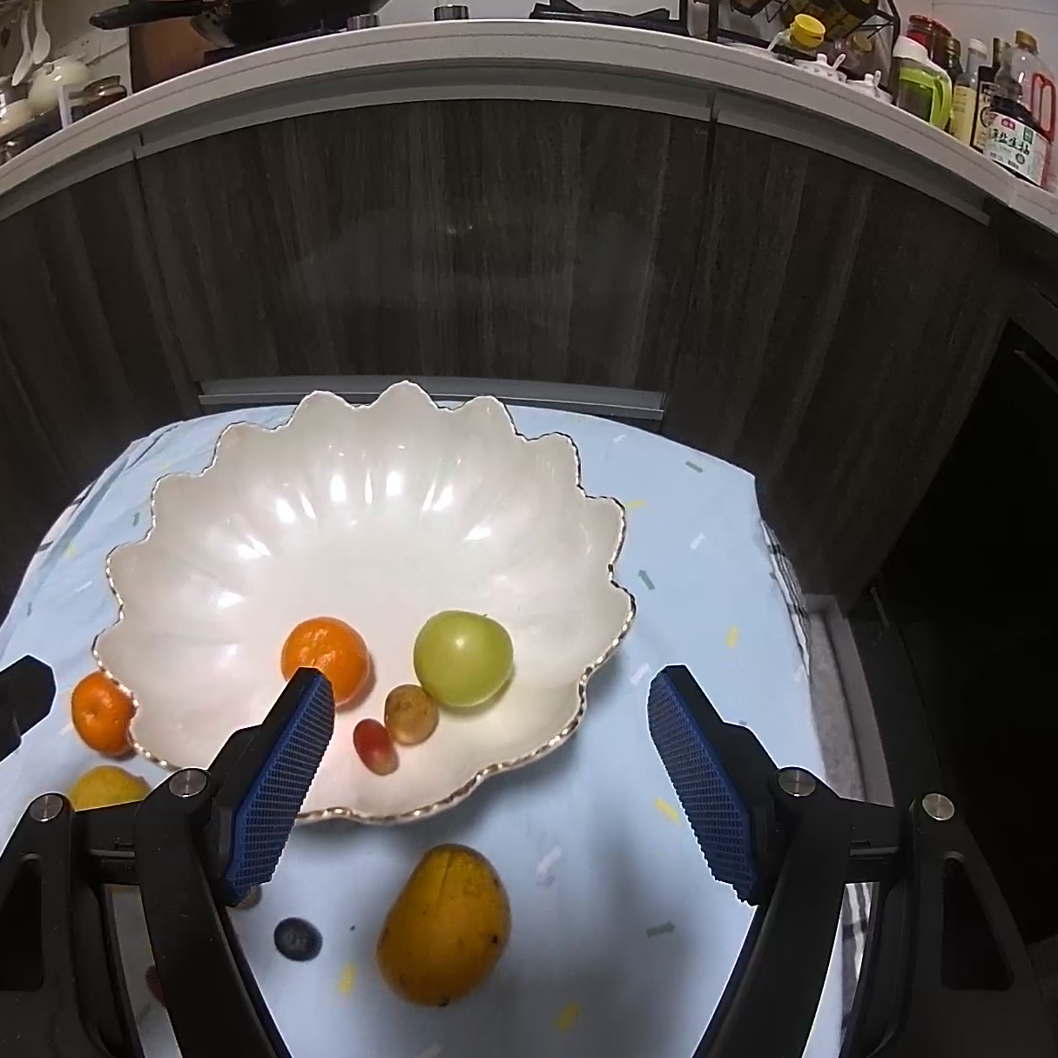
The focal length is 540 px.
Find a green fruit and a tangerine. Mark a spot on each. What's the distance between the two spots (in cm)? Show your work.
Green fruit: pixel (461, 648), depth ≈ 24.1 cm
Tangerine: pixel (325, 644), depth ≈ 25.0 cm
Gap in the image plane ≈ 6.7 cm
Depth gap = 25.0 − 24.1 = 0.9 cm
Distance = √(gap in the image plane² + depth gap²) = √(6.7² + 0.9²) = 6.8 cm
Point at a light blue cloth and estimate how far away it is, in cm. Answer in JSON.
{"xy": [615, 967], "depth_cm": 17.3}
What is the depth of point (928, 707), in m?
0.520
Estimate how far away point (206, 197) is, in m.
0.431
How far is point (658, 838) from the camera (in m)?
0.215
